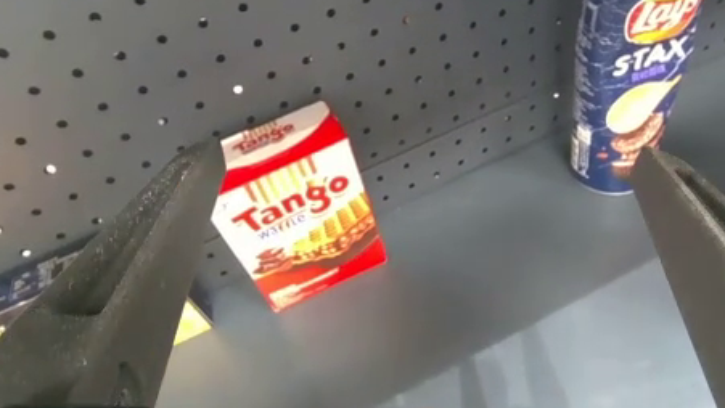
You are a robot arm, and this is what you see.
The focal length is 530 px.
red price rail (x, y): not in this picture
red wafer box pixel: (301, 204)
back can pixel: (643, 48)
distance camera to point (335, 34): 0.349m
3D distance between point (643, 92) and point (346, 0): 0.218m
